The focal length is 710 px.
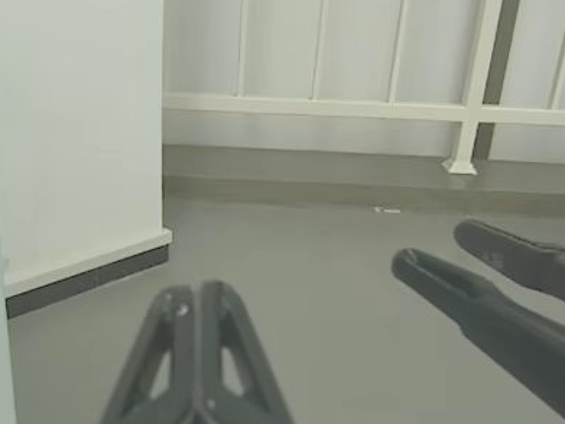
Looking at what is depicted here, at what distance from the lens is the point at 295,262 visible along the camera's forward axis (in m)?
1.515

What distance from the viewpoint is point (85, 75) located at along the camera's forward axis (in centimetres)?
121.5

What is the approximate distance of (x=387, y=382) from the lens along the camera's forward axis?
1.137 metres

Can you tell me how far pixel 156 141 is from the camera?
4.546ft

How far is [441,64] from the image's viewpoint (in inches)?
77.61

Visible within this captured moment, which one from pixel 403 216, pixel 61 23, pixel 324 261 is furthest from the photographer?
pixel 403 216

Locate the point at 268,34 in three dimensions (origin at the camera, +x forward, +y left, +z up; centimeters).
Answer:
(196.4, 4.6, 47.5)

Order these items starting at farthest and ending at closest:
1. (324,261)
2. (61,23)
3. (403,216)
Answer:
(403,216)
(324,261)
(61,23)

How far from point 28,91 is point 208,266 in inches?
19.81

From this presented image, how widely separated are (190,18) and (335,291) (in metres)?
0.927

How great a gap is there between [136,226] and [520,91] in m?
1.139

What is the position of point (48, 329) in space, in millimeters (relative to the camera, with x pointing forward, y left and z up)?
(1193, 406, -203)

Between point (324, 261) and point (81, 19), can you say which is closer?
point (81, 19)

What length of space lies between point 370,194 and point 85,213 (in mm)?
844

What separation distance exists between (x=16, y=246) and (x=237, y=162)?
897mm

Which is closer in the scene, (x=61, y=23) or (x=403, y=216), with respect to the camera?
(x=61, y=23)

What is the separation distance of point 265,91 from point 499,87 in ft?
2.044

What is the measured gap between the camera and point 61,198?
1243 mm

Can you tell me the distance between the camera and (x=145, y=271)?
4.686ft

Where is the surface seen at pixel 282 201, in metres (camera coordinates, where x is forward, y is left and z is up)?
(1.837, 0.006, 0.023)

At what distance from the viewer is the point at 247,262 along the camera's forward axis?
1491 millimetres

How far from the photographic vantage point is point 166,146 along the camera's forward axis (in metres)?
2.070
